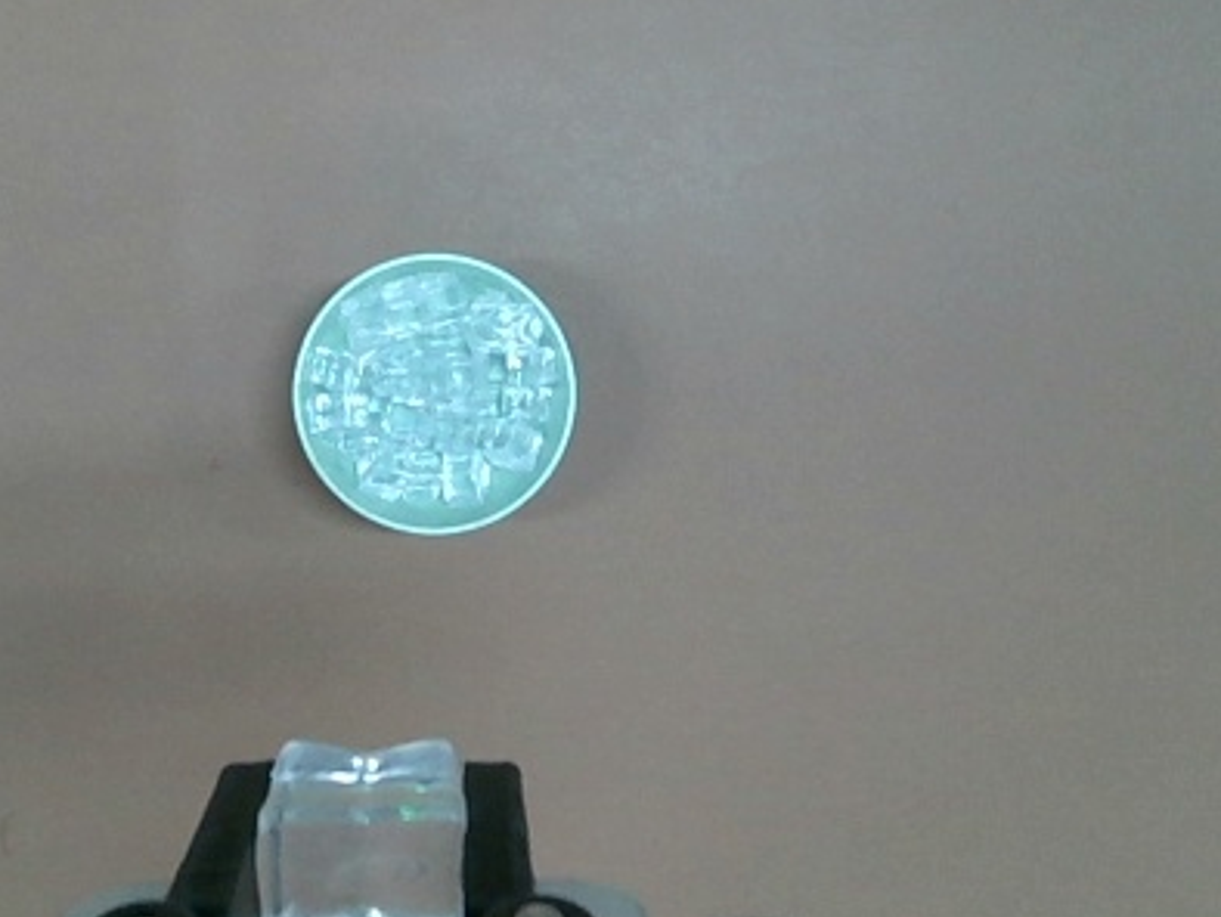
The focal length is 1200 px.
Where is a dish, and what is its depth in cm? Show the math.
Pixel: (317, 388)
Edges: (292, 394), (577, 394)
Apparent size = 577 − 292 = 285 px
Real size ≈ 13.5 cm
Distance from the camera = focal length × real size / apparent size = 1200 × 13.5 / 285 = 56.8 cm
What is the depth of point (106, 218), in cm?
60.8
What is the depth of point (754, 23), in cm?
60.3
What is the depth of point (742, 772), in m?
0.642
